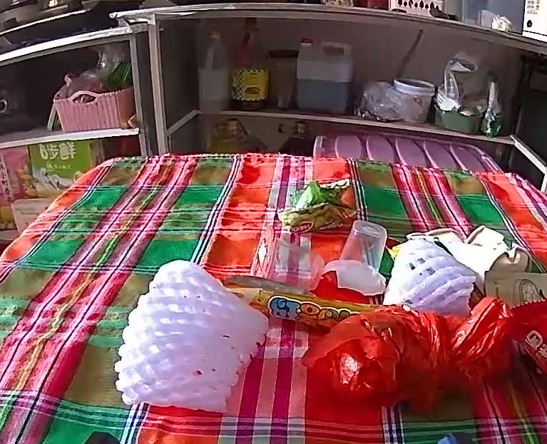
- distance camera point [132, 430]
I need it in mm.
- 197 millimeters
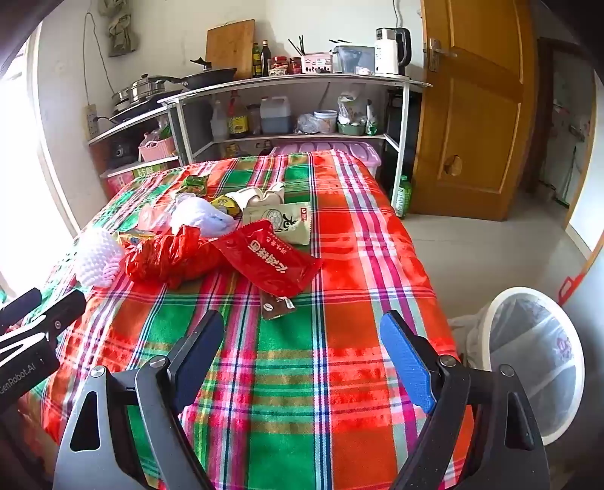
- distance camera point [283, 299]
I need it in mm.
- 186 millimeters
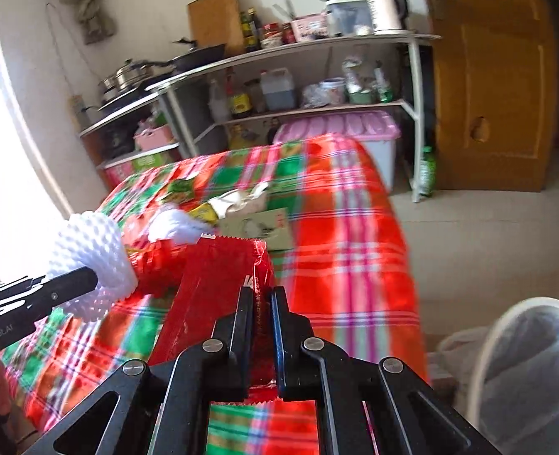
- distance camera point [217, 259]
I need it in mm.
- 142 millimeters
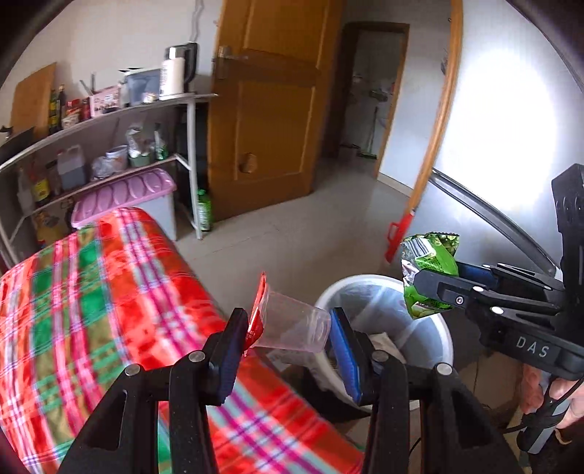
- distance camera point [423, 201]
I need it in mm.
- 545 millimeters
